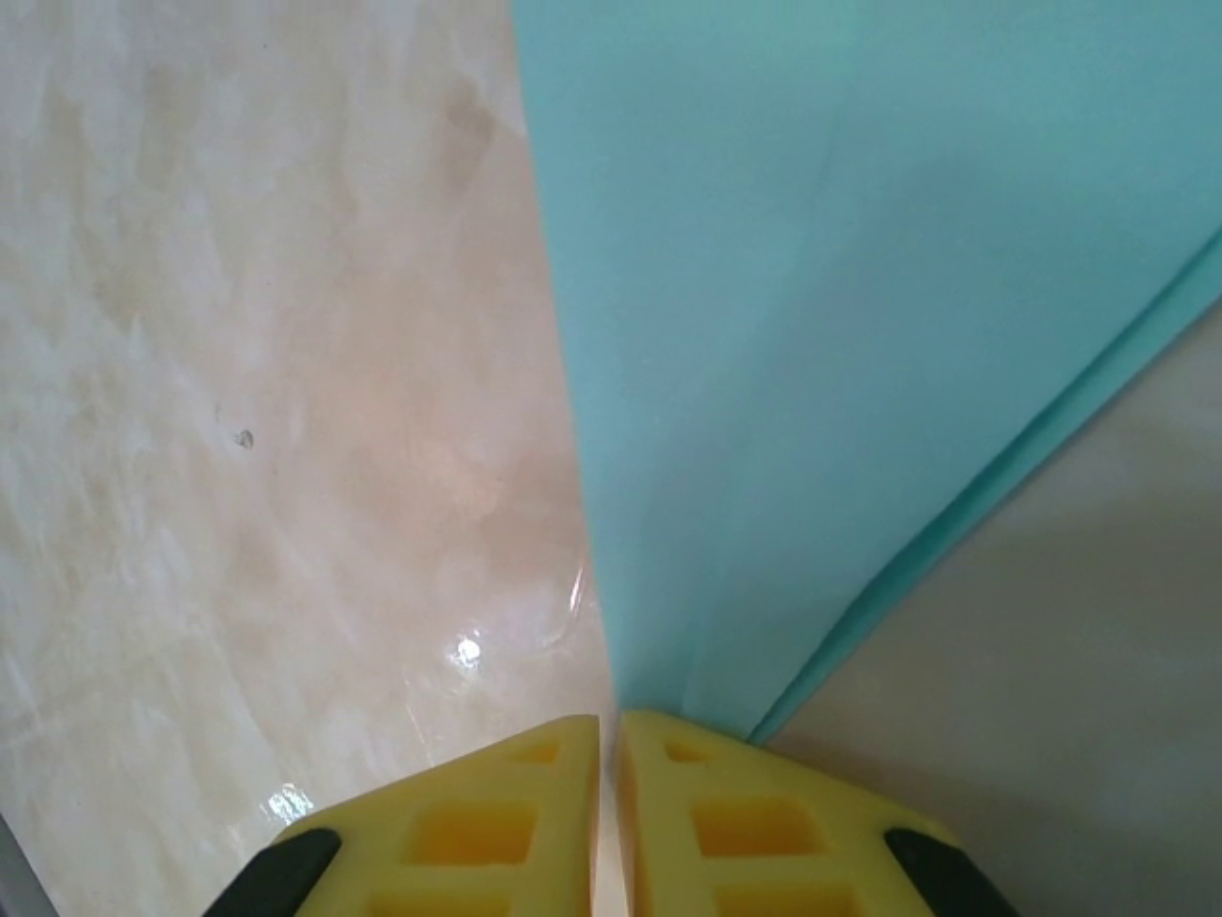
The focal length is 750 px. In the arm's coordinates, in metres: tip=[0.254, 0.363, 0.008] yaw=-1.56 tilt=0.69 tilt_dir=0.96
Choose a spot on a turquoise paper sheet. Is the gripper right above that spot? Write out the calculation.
Turquoise paper sheet: pixel (867, 243)
Going straight down, the gripper lands at: (620, 748)
Error right in the image ≈ 0.030 m
Error up in the image ≈ 0.059 m
Image right, in the arm's axes = (cos(yaw), sin(yaw)) = (cos(-1.56), sin(-1.56)) = (0.011, -1.000)
Image up, in the arm's axes = (-sin(yaw), cos(yaw)) = (1.000, 0.011)
Move = error right × image right + error up × image up = 0.030 × (0.011, -1.000) + 0.059 × (1.000, 0.011) = (0.059, -0.029) m
Target = tip + move = (0.254, 0.363) + (0.059, -0.029) = (0.313, 0.334) m
Distance to move = √(0.059² + (-0.029)²) = 0.066 m
Lined up (within 0.02 m)? 0.066 ≥ 0.02, so no
